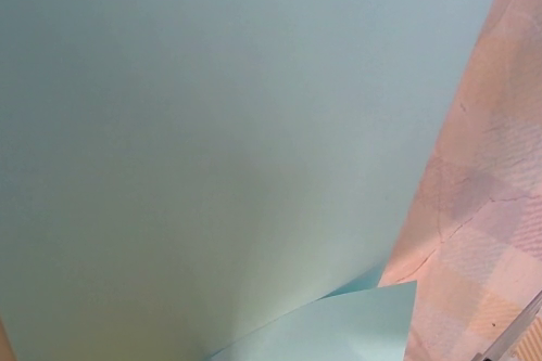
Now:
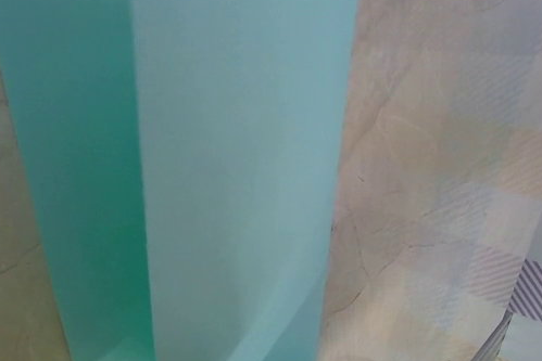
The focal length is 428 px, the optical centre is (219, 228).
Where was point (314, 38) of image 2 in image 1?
out of view
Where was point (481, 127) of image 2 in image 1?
out of view
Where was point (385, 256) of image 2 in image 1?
[464, 212]
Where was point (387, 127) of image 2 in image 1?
[511, 31]
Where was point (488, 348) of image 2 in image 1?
[530, 308]
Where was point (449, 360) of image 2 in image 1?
[493, 323]
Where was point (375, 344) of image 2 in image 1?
[430, 313]
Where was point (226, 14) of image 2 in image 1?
out of view
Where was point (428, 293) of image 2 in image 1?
[495, 254]
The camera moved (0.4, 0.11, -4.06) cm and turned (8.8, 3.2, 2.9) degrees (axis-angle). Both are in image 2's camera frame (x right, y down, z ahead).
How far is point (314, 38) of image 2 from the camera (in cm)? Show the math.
In image 1: out of view, so can't triangulate
Depth ≈ 11.2 cm
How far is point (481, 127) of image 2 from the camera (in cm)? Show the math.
In image 1: out of view, so can't triangulate
Depth ≈ 24.4 cm
